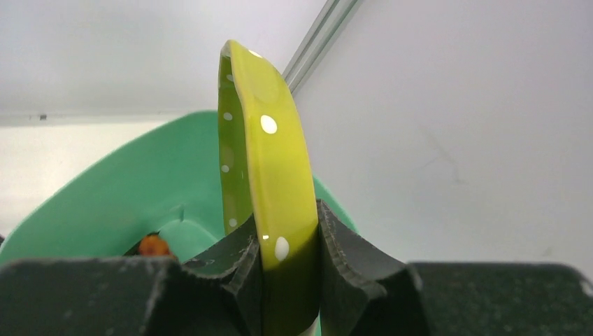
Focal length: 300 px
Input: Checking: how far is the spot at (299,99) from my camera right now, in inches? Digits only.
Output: 22
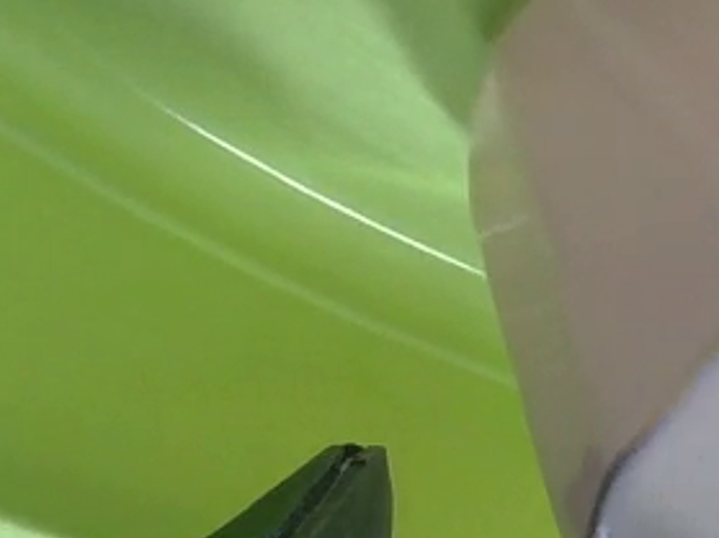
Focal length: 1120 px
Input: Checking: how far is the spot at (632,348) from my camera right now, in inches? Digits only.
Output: 5
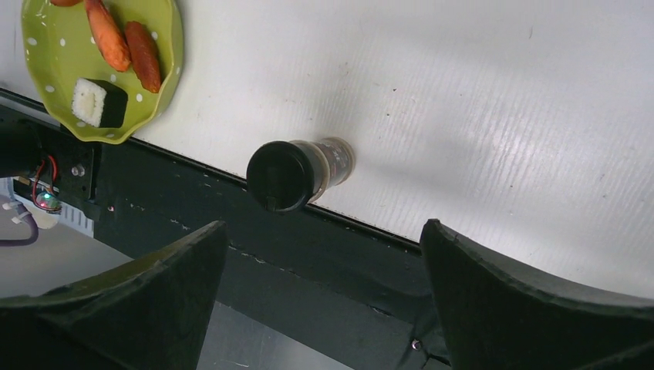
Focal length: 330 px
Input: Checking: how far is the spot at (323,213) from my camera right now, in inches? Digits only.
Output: 12
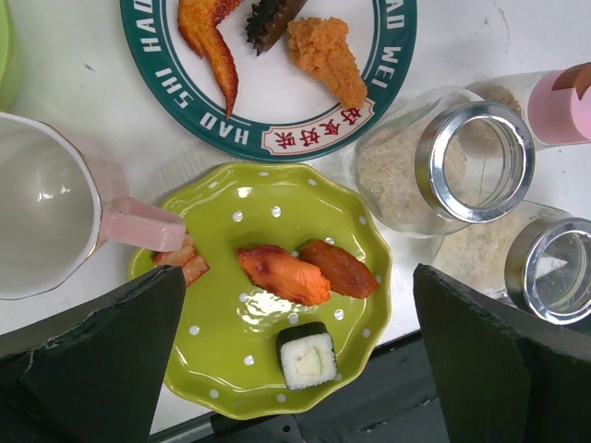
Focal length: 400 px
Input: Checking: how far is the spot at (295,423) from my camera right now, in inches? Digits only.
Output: 13
